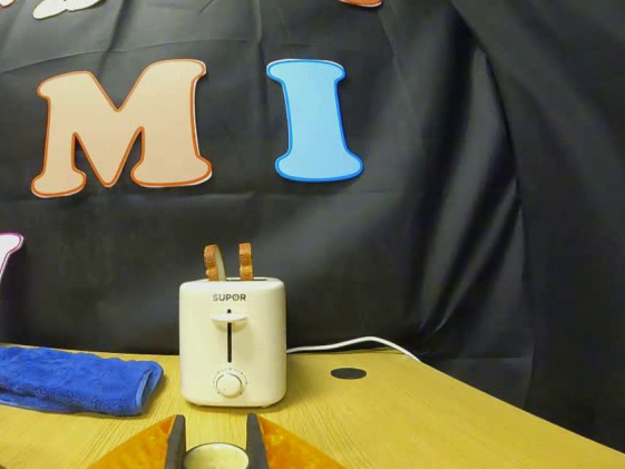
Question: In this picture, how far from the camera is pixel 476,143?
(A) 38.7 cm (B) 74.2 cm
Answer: (B) 74.2 cm

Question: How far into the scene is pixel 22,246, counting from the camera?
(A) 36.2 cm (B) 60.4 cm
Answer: (B) 60.4 cm

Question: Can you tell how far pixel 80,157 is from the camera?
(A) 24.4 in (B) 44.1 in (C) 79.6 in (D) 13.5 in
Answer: (A) 24.4 in

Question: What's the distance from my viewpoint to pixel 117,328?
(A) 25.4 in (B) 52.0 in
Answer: (A) 25.4 in

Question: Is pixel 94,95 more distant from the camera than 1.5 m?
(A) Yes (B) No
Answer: (B) No

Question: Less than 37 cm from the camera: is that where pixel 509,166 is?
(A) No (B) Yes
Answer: (A) No

